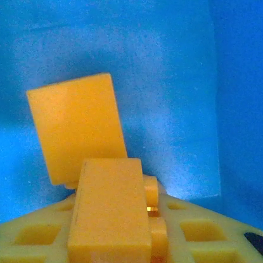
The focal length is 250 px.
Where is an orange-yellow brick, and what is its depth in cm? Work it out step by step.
Location: (108, 198)
Edges: (73, 212), (147, 212)
Apparent size = 147 − 73 = 74 px
True size ≈ 1.9 cm
Distance = focal length × true size ÷ apparent size = 250 × 1.9 ÷ 74 = 6.4 cm
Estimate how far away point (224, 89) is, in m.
0.12
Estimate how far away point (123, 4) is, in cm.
11.8
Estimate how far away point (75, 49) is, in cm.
12.0
